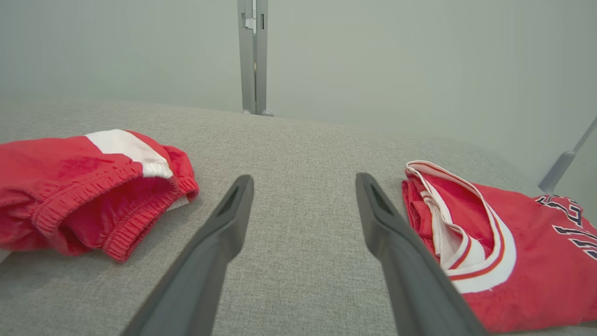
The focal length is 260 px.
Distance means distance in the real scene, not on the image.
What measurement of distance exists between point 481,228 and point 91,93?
41.49 inches

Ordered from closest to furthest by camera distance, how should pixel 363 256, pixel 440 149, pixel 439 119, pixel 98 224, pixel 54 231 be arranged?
pixel 54 231 < pixel 98 224 < pixel 363 256 < pixel 440 149 < pixel 439 119

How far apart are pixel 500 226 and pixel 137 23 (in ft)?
2.910

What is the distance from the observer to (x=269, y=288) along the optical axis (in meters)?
0.193

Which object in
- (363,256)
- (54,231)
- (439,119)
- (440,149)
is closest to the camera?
(54,231)

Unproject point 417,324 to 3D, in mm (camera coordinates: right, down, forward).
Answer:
(27, 36, 59)

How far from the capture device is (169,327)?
5.3cm

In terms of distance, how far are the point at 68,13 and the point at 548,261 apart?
1098mm

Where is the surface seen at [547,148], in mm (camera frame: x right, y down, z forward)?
(764, -60, 767)

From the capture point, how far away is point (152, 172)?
19.5 centimetres

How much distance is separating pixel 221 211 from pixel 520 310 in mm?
216

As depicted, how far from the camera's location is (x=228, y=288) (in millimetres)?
190

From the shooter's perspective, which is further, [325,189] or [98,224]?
[325,189]

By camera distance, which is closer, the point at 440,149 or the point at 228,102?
the point at 440,149

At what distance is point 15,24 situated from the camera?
0.691 meters

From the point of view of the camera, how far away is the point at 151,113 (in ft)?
1.359

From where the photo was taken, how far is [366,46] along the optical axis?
0.665 meters

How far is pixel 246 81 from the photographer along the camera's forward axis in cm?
74.1

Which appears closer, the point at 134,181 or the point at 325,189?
the point at 134,181

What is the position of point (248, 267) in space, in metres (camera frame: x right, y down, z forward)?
(-0.040, 0.079, 0.204)

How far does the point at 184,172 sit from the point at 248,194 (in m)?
0.168

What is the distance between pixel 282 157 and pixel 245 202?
9.31 inches

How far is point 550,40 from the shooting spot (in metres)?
0.610
